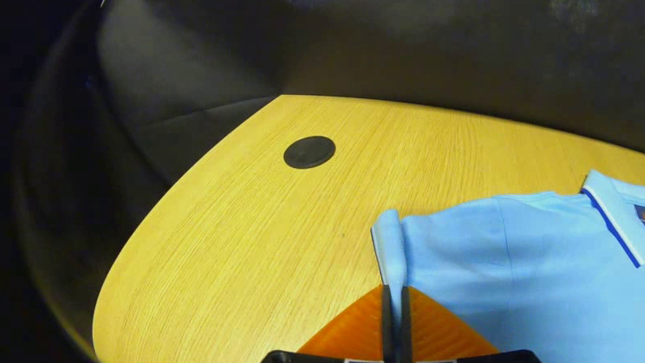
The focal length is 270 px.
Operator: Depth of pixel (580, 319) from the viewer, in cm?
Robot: 7.8
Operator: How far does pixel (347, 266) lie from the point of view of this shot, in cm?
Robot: 15.3
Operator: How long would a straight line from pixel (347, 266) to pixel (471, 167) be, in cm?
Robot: 14.1
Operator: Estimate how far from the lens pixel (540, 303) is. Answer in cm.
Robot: 10.1
